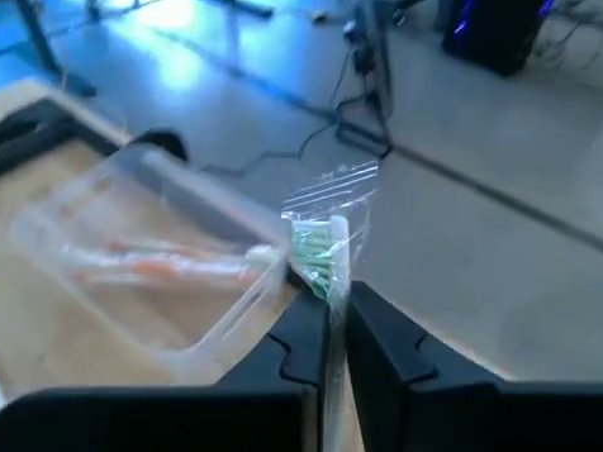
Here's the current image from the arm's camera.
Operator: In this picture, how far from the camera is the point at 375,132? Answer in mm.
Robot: It's 1984 millimetres away.
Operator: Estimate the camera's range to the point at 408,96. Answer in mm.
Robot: It's roughly 2230 millimetres from the lens.
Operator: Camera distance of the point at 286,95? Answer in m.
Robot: Its depth is about 2.191 metres.
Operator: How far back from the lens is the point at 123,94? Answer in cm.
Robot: It's 215.3 centimetres away.
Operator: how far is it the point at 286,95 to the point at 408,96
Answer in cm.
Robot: Straight line: 66.1 centimetres.
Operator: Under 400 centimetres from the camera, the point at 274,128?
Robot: Yes.
